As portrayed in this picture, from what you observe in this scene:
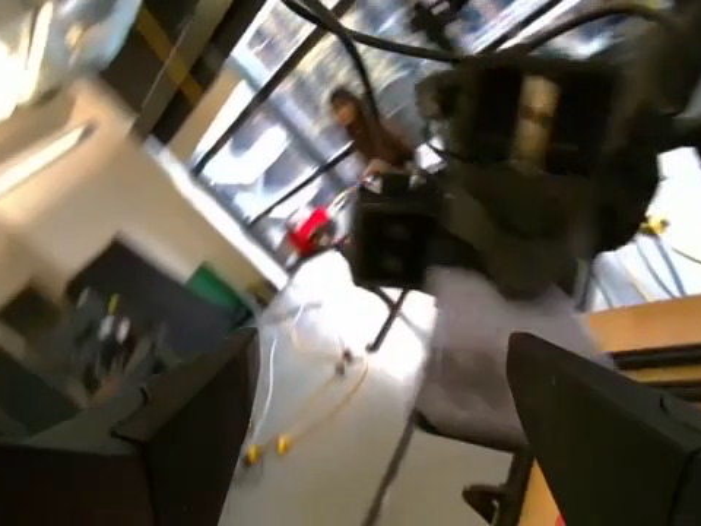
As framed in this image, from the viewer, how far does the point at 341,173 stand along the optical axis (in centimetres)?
425.2

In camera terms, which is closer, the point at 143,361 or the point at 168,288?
the point at 143,361

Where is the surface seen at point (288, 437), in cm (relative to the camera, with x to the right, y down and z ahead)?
(-39.0, 108.7, 292.2)

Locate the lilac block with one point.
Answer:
[494, 344]

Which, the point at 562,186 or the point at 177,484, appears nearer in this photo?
the point at 177,484

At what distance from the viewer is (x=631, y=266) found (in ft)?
6.307

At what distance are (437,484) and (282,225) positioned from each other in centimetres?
354.8

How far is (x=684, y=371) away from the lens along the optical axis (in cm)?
58.6

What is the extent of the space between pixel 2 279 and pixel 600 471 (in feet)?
17.032

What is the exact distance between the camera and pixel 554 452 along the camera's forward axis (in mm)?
87

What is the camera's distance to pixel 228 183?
16.250 ft

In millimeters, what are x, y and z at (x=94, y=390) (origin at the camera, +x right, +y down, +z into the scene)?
(-1633, 812, 2936)

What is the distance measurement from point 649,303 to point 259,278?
4.969 metres

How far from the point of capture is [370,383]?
2759 mm

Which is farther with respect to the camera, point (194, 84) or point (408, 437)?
point (194, 84)

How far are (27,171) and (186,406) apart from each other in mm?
5412

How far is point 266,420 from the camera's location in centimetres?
331.7

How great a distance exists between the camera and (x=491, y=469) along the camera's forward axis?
1739 millimetres
